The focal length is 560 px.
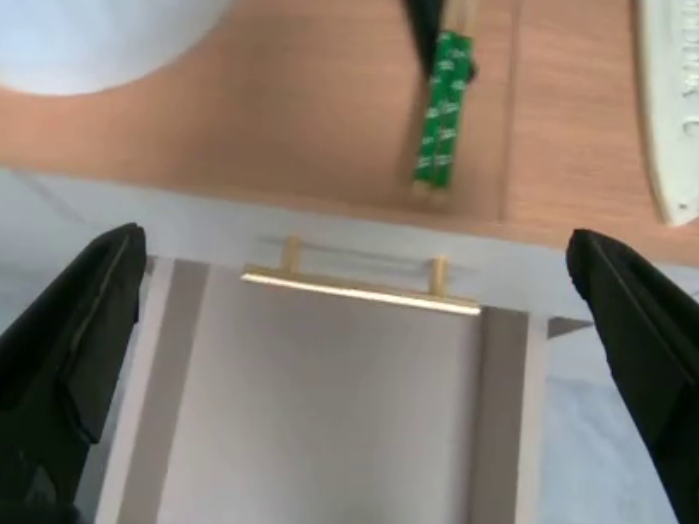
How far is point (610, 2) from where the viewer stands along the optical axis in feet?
0.940

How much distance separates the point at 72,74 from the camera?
226 mm

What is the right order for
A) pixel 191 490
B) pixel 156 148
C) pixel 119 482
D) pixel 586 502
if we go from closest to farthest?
1. pixel 156 148
2. pixel 119 482
3. pixel 191 490
4. pixel 586 502

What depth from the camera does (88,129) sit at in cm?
24.3

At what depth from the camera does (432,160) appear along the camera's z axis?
0.234 meters

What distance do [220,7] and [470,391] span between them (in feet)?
1.586

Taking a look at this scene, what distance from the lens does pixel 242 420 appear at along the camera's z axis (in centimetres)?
58.8

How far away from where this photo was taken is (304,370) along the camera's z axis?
0.604 meters

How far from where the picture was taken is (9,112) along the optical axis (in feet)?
0.794

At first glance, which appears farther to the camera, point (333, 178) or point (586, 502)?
point (586, 502)

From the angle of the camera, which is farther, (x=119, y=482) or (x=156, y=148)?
(x=119, y=482)

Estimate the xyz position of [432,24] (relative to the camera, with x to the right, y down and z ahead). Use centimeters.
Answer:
(3.8, -10.9, 25.8)

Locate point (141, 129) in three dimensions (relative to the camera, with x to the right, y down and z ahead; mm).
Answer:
(-93, -59, 245)

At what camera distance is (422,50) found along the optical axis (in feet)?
0.858

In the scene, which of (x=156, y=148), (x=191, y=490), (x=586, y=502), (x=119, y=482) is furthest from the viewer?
(x=586, y=502)

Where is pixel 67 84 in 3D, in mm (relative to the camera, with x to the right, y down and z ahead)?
(-121, -76, 233)

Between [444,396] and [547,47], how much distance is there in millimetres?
415

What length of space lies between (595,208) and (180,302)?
37.0 cm

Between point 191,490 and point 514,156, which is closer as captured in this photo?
point 514,156

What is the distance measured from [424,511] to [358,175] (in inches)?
17.82

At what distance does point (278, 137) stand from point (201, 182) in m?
0.040

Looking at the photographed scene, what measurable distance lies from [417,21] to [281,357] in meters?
0.419

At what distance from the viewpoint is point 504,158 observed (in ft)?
0.841
